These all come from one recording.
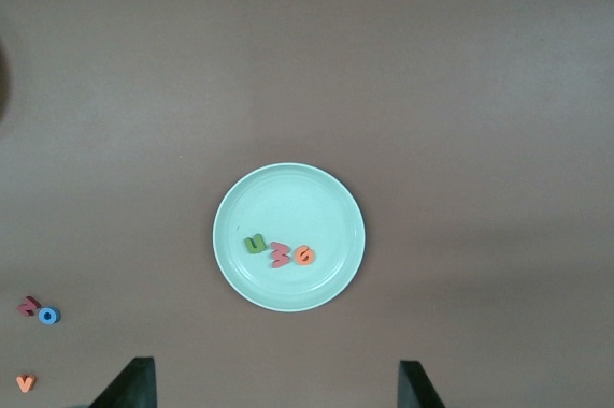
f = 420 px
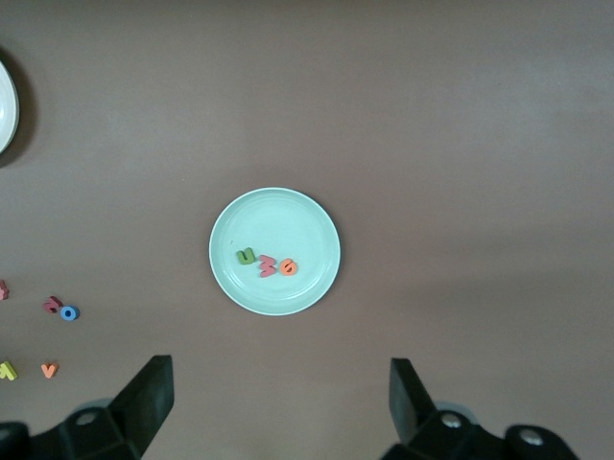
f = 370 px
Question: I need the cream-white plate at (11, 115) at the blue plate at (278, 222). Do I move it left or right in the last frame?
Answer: right

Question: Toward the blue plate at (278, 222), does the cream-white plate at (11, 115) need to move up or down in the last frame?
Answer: down

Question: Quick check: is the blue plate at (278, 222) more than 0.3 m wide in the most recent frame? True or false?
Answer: false

